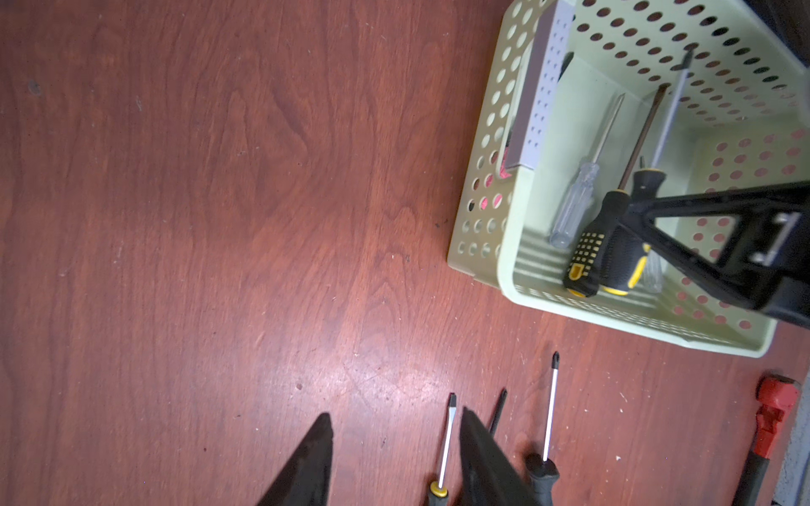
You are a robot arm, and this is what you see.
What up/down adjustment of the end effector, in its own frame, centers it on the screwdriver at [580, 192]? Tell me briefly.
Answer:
It's 2.1 cm up in the gripper's frame.
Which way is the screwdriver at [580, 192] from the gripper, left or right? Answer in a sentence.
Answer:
Aligning the TCP with the screwdriver at [580, 192] requires a shift to the right.
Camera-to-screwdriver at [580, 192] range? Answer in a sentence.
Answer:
Along the camera's viewing axis, the screwdriver at [580, 192] is 25.8 cm out.
